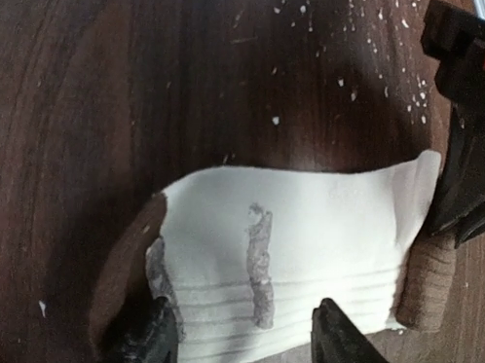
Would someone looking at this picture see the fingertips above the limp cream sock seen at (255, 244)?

No.

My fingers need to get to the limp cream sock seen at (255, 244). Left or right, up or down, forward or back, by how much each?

Move the gripper 0.4 cm to the right, 0.4 cm up and 2.9 cm forward.

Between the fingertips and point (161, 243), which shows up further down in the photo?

In the photo, the fingertips appear further down.

